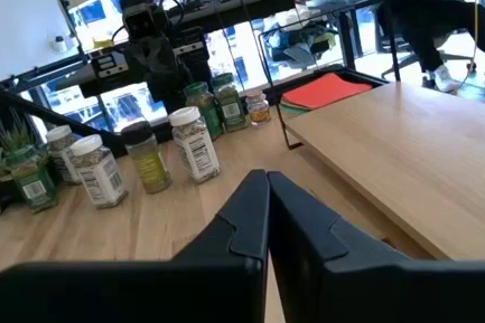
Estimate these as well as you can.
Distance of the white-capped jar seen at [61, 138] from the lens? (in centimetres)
64.9
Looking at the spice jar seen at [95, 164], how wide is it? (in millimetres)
52
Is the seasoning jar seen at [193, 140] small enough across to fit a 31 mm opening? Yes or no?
No
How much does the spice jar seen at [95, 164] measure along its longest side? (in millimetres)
109
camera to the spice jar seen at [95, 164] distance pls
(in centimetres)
52.3
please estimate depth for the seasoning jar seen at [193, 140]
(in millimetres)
518
